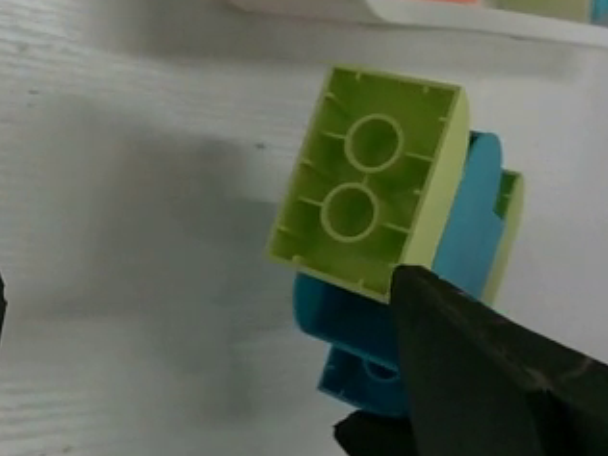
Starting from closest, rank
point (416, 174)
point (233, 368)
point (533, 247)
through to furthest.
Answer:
1. point (416, 174)
2. point (233, 368)
3. point (533, 247)

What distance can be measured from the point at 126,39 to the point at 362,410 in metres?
0.119

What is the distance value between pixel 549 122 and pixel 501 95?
0.170 ft

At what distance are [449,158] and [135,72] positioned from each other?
0.089m

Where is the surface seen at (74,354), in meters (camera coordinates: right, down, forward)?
(-0.062, 0.034, 0.199)

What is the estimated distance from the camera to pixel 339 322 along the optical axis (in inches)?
7.39

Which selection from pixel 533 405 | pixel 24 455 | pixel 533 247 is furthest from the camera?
pixel 533 247

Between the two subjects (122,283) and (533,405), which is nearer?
(533,405)

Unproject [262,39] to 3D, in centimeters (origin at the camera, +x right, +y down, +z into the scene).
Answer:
(-1.3, -5.9, 23.5)

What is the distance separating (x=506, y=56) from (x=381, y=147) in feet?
0.664

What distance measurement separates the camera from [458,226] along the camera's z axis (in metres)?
0.185

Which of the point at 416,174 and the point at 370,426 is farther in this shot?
the point at 370,426

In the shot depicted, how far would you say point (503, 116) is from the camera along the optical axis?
1.165 ft

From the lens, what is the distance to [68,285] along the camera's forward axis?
0.637 ft

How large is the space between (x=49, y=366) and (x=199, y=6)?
0.357ft

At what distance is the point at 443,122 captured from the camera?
0.165 metres

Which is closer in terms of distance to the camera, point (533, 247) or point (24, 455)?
point (24, 455)

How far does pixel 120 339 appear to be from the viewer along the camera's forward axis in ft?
0.686

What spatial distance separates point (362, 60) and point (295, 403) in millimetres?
125

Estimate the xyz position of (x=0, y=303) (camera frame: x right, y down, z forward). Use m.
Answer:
(-0.060, 0.015, 0.145)

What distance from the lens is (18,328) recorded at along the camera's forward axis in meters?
0.185

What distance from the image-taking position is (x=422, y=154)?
16.5 centimetres

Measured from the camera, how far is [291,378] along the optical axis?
267mm
